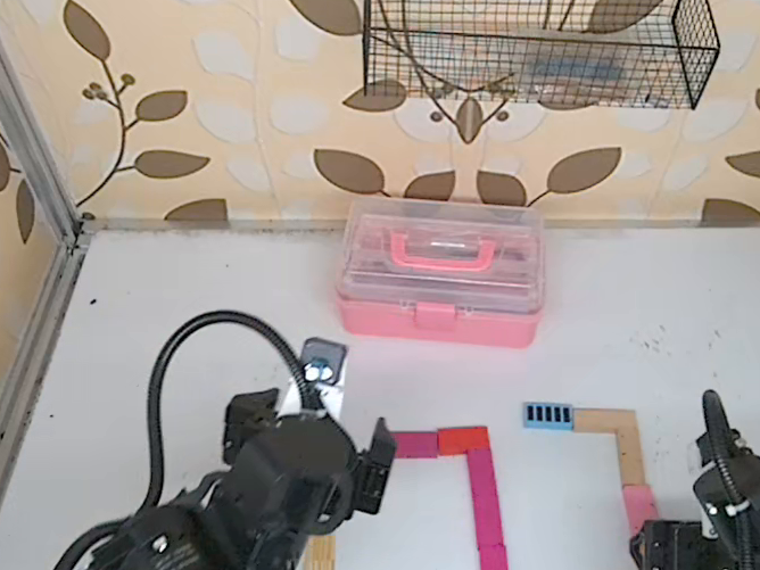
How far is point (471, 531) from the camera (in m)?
0.93
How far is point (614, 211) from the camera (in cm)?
124.5
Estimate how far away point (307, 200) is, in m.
1.22
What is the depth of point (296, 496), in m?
0.54
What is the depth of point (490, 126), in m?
1.13
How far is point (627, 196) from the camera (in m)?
1.22
